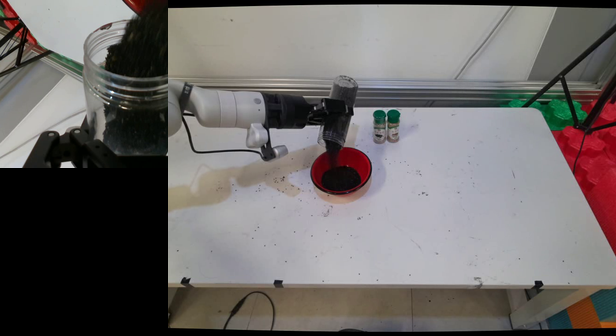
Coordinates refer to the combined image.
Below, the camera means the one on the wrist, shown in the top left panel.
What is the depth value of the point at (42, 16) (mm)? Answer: Around 586 millimeters
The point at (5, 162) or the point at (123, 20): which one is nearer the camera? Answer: The point at (123, 20)
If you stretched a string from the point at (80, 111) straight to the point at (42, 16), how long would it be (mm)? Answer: Around 383 millimeters
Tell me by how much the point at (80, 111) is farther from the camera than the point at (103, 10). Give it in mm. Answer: Around 450 millimeters
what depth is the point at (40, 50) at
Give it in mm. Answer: Around 1089 millimeters
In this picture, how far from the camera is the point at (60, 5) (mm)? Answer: Around 459 millimeters
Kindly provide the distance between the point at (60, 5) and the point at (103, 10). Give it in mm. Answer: Around 137 millimeters
